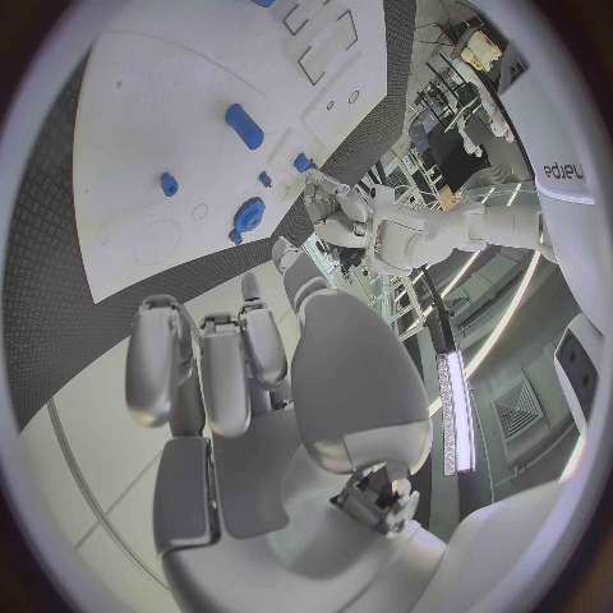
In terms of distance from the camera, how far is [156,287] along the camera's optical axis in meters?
0.224

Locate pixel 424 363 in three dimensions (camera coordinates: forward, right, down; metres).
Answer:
(2.054, 1.789, 0.667)

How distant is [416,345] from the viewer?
7.494 feet

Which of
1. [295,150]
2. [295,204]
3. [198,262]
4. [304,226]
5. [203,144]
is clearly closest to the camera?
[203,144]

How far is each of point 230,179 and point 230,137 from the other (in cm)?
5.6

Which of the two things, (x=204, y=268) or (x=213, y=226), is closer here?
(x=213, y=226)

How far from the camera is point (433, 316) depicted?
57.6cm

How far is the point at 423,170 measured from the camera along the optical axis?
289.3 cm

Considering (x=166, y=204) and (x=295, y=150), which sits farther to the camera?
(x=295, y=150)

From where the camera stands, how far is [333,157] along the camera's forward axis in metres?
0.331

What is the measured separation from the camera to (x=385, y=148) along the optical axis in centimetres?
47.7

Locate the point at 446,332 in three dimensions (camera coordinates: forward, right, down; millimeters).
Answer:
(547, 591, 88)

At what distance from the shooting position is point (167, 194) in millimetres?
108

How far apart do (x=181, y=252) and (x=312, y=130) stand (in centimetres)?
24.4

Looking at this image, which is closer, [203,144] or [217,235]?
[203,144]

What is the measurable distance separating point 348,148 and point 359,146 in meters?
0.052

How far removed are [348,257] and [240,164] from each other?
69.56 inches

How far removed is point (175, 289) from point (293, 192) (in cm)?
28.6

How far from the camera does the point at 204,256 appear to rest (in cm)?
27.7

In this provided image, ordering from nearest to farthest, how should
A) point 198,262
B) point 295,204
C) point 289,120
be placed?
1. point 289,120
2. point 198,262
3. point 295,204

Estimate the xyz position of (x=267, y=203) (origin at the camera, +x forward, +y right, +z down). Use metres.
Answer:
(0.305, -0.064, -0.158)

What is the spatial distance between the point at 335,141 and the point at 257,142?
0.791 ft

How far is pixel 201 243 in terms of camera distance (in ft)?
0.788
